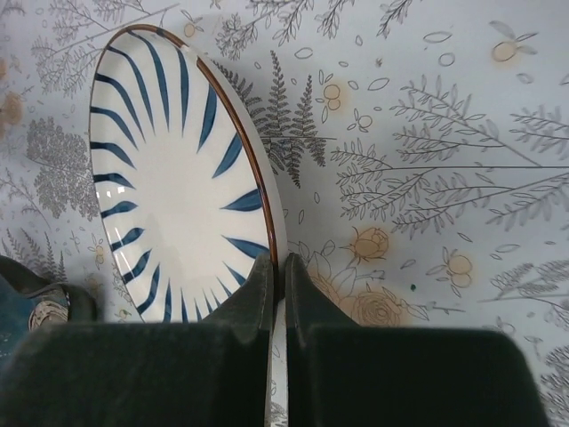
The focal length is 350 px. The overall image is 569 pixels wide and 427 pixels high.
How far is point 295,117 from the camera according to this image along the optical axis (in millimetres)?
197

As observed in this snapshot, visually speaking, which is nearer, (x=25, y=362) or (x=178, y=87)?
(x=25, y=362)

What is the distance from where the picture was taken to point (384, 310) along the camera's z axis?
192mm

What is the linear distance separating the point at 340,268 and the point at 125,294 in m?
0.194

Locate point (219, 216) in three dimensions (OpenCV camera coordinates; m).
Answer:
(-0.035, 0.000, 0.185)

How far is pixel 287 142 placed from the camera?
20.2cm

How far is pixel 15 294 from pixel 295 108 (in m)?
0.333

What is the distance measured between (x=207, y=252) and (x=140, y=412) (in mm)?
177

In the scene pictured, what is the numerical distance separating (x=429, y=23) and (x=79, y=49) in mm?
256

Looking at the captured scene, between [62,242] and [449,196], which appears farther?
[62,242]

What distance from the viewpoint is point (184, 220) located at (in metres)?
0.216

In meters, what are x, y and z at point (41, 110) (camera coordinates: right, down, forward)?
(-0.216, -0.094, 0.306)

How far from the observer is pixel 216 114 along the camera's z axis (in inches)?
6.47

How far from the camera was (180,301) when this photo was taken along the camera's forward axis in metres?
0.237

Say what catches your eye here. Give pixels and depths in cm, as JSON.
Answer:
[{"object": "plate", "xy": [178, 187], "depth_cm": 21.2}]

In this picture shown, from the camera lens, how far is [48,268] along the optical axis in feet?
1.128

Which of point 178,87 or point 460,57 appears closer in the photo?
point 460,57

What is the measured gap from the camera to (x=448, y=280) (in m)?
0.174
